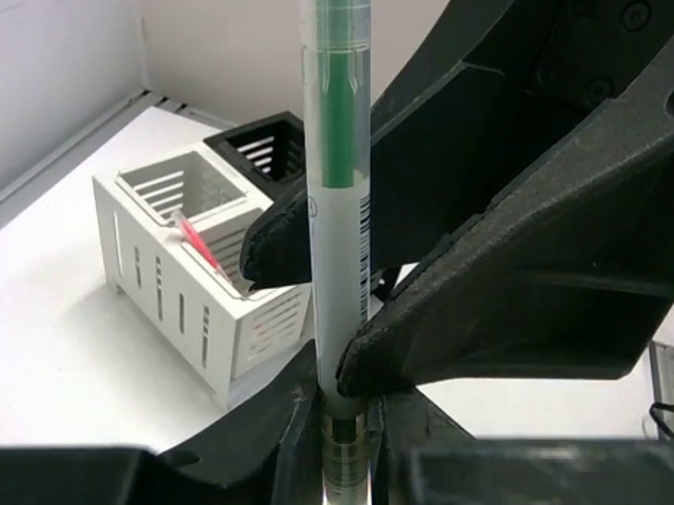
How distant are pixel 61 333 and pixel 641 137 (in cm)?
51.4

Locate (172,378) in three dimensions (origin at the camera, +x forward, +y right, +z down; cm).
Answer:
(49.5, -14.3, 11.0)

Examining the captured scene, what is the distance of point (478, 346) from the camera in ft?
0.363

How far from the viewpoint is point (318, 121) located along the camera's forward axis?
82mm

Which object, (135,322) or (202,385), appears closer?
(202,385)

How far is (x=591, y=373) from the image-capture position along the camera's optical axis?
0.124 metres

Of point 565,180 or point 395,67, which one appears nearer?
point 565,180

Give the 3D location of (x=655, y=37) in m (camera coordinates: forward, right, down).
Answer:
(0.125, 0.071, -0.048)

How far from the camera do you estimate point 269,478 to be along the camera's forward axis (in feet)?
0.200

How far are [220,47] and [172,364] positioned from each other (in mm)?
476

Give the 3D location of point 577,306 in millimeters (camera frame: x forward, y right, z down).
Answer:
(120, 52, 12)

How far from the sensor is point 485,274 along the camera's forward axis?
0.325 ft

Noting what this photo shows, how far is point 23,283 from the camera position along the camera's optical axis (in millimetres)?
538

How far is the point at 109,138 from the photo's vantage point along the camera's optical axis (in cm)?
73.8

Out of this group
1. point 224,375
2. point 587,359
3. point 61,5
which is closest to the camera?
point 587,359

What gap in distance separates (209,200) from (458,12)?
42.1 cm

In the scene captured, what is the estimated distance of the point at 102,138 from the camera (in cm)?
73.8

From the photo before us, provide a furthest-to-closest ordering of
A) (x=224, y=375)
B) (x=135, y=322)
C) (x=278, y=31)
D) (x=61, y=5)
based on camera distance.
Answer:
(x=278, y=31)
(x=61, y=5)
(x=135, y=322)
(x=224, y=375)

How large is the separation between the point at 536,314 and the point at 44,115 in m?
0.711

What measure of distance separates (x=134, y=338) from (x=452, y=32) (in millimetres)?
452

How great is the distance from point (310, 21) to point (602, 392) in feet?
1.953

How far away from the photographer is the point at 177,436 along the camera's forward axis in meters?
0.458

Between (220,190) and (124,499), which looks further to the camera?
(220,190)
